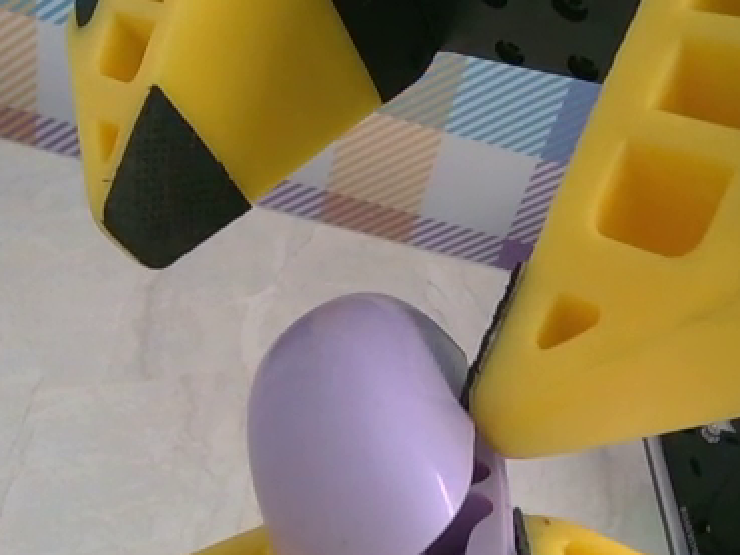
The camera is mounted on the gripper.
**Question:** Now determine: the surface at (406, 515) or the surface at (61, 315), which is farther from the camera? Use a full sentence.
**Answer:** As for the surface at (406, 515) and the surface at (61, 315), the farther away is the surface at (61, 315).

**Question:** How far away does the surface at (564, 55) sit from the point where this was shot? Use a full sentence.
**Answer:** The surface at (564, 55) lies at roughly 14.7 centimetres from the camera.

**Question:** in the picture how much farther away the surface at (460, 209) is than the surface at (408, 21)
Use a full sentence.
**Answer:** The camera's distance to the surface at (460, 209) is greater than its distance to the surface at (408, 21) by 57.1 centimetres.

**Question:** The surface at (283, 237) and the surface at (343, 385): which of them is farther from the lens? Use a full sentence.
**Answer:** Of the surface at (283, 237) and the surface at (343, 385), the one farther from the camera is the surface at (283, 237).

